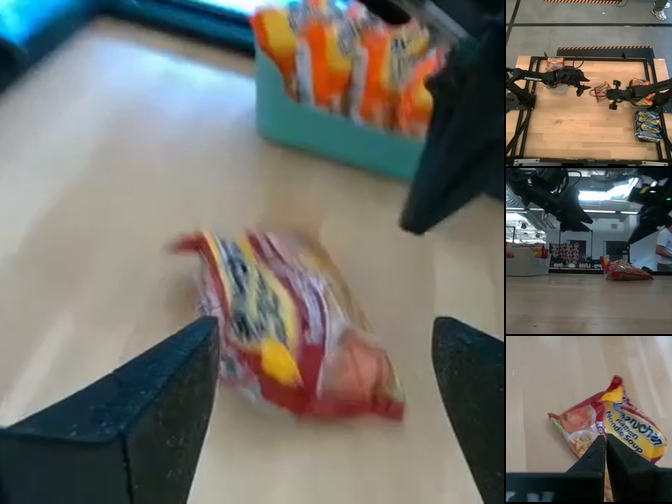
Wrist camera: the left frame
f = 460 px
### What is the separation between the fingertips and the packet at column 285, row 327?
roughly 126 mm

